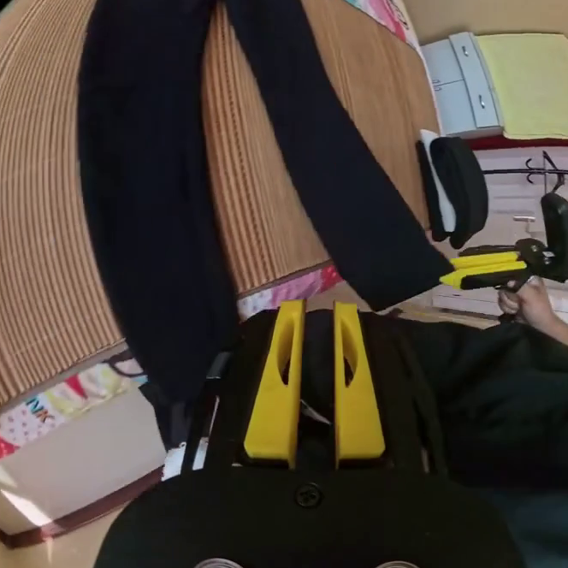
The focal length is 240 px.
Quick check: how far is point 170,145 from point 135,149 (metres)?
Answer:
Just about 0.045 m.
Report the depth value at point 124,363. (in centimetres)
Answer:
Its depth is about 27.9 cm.
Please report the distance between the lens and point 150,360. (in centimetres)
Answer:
The camera is 28.2 cm from point 150,360.
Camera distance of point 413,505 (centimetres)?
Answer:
Point 413,505 sits about 3.4 cm away.
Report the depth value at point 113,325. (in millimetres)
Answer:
269 mm.
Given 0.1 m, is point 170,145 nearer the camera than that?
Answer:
no
